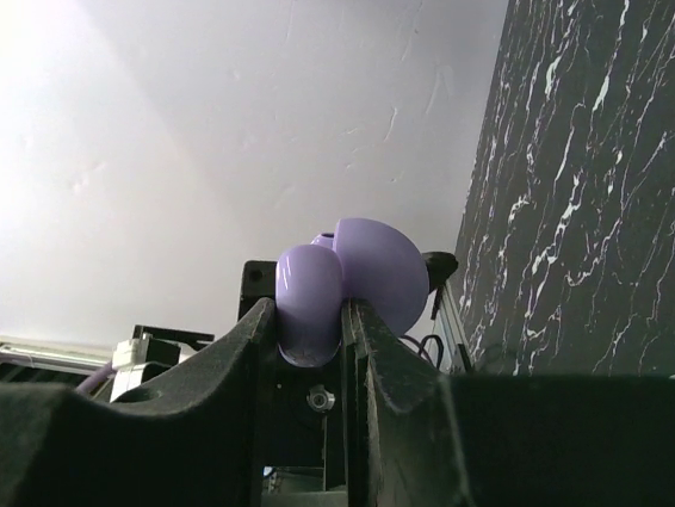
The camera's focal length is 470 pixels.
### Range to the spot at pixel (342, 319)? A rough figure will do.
It's roughly 132 millimetres from the lens.

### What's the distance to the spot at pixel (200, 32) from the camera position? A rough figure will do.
I'd estimate 752 millimetres.

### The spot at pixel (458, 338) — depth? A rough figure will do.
The depth is 712 millimetres.

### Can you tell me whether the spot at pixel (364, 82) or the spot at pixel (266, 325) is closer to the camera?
The spot at pixel (266, 325) is closer.

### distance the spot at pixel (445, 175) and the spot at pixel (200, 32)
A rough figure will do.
Looks like 466 millimetres.

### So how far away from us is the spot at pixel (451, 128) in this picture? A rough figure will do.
773 millimetres or so.

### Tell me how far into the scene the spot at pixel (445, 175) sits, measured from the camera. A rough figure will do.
It's roughly 804 millimetres from the lens.

